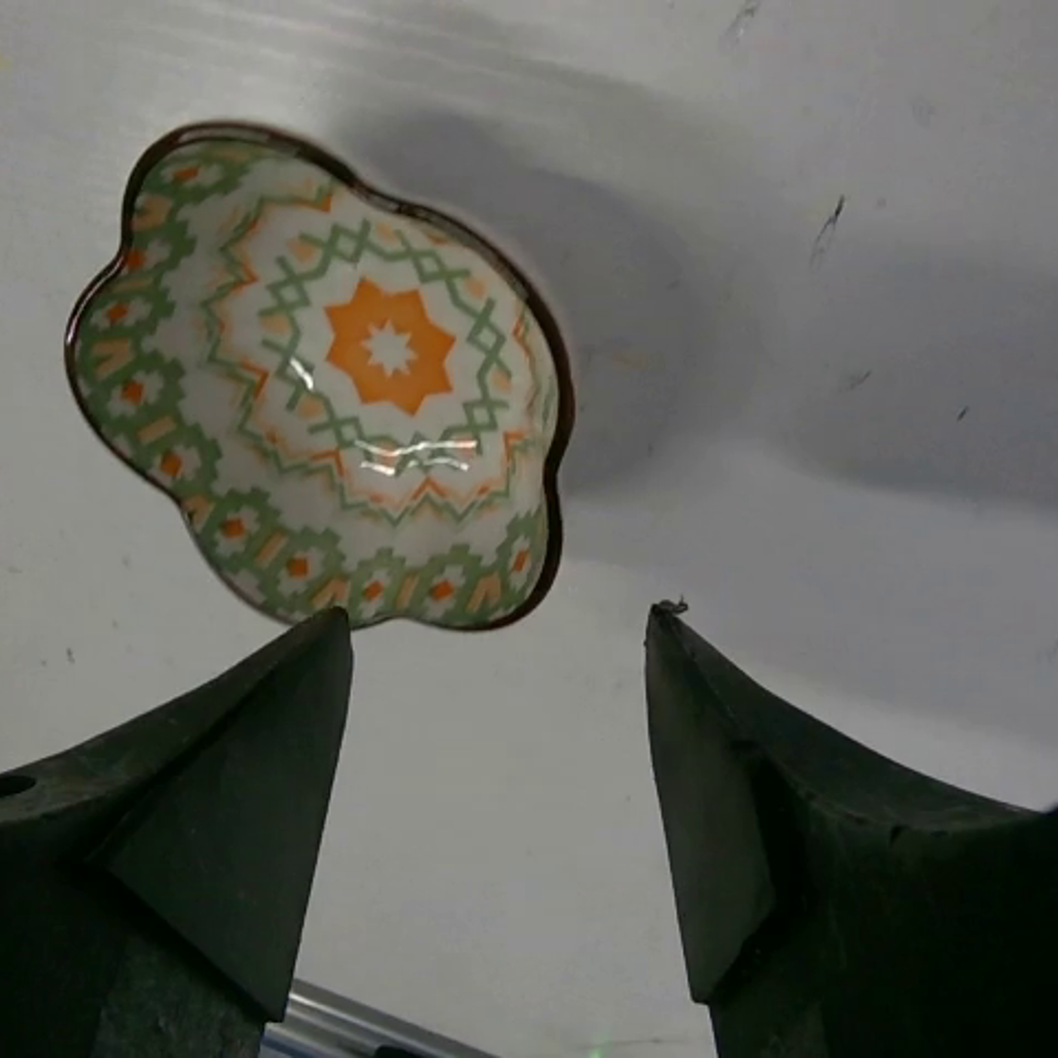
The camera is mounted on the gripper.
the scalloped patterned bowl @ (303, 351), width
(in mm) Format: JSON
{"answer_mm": 91}
